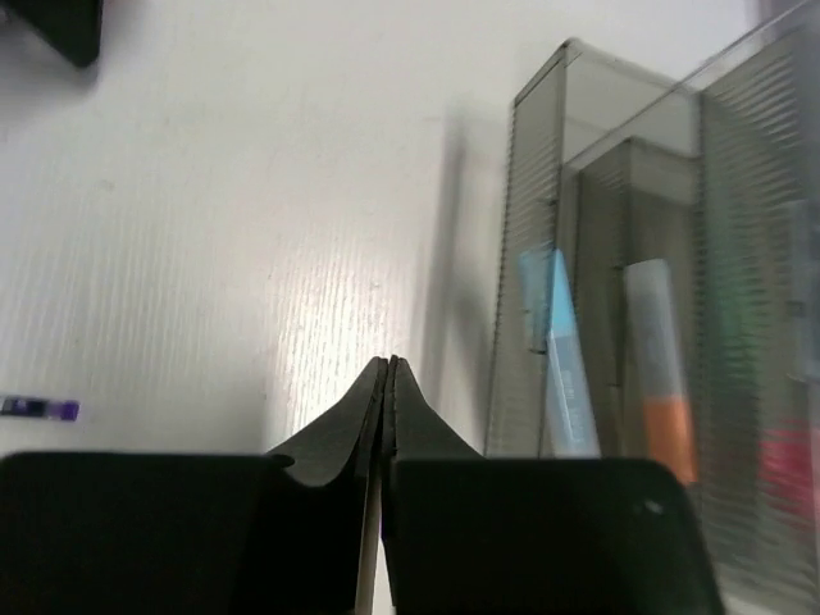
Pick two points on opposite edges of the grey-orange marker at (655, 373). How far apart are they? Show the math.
Physical size ≈ 2.2 cm
Opposite edges: (639, 376), (682, 370)
Size in pixels = √((682 − 639)² + (376 − 370)²) = 43 px
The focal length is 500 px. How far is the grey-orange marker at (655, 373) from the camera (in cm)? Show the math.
Depth = focal length × physical size ÷ size in pixels = 500 × 2.2 ÷ 43 = 25.6 cm
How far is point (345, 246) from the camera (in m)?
0.298
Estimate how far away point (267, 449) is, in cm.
26.9
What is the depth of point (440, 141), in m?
0.330
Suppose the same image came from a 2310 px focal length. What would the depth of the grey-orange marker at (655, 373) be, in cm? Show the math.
Depth = focal length × physical size ÷ size in pixels = 2310 × 2.2 ÷ 43 = 118.2 cm
